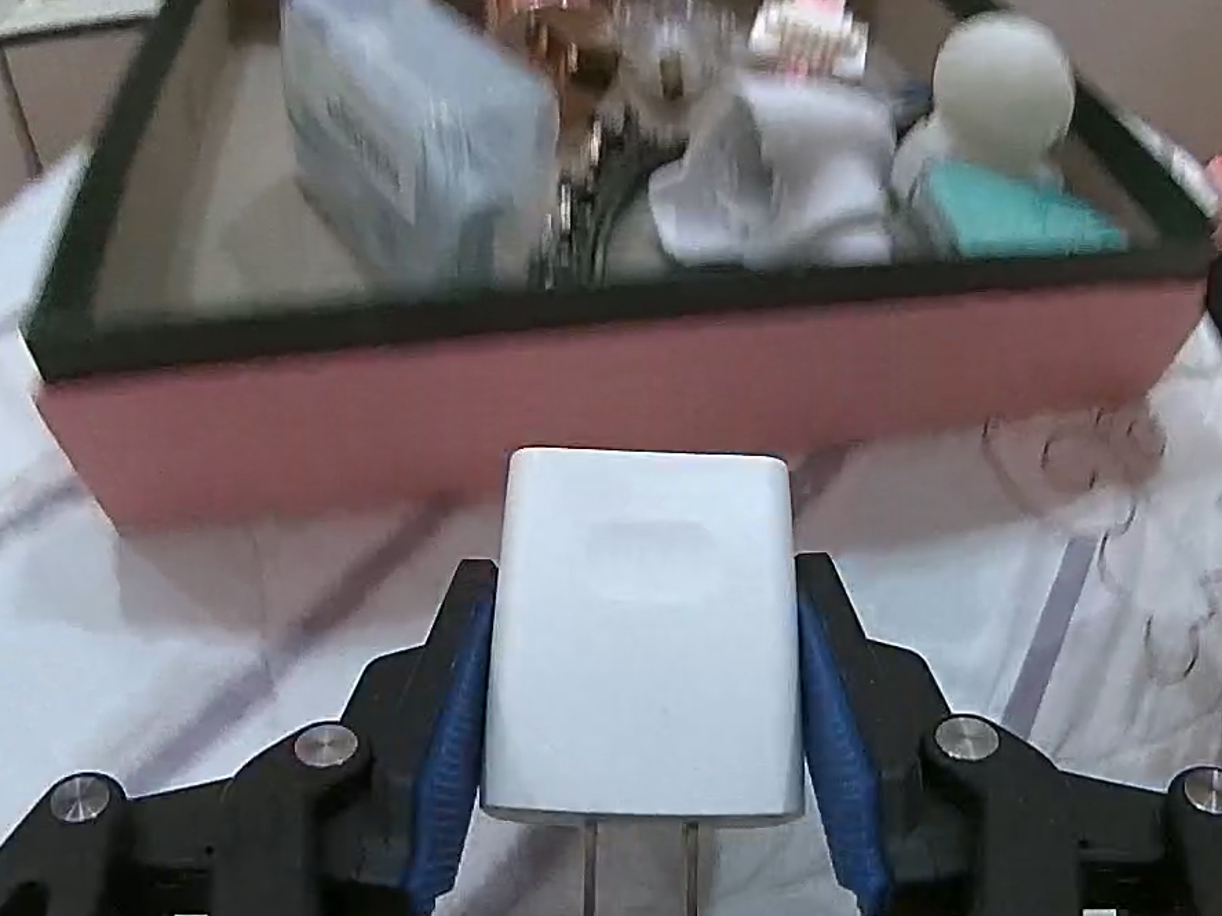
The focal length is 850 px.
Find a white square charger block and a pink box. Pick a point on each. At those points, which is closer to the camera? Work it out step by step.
White square charger block: pixel (644, 672), depth ≈ 9.8 cm
Pink box: pixel (223, 373), depth ≈ 13.2 cm
Comparison: 9.8 < 13.2
Answer: white square charger block
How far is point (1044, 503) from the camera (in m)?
0.194
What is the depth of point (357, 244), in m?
0.208
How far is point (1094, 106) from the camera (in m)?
0.229
